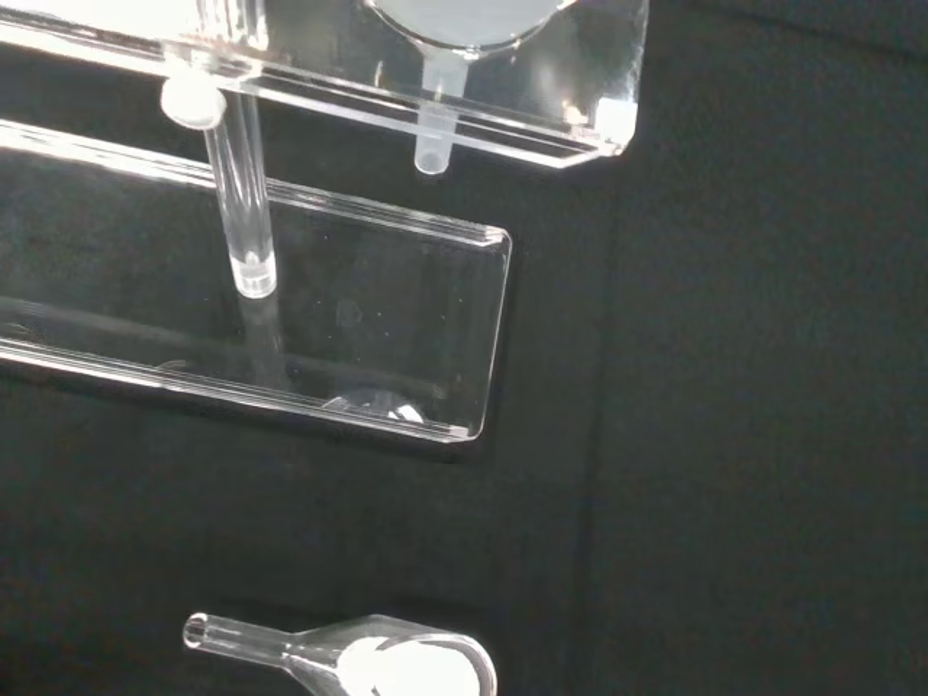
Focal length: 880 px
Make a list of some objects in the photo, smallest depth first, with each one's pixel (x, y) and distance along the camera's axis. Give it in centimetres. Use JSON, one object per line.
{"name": "clear glass funnel", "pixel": [370, 656], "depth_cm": 29.8}
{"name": "clear acrylic rack", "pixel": [222, 280], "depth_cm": 35.9}

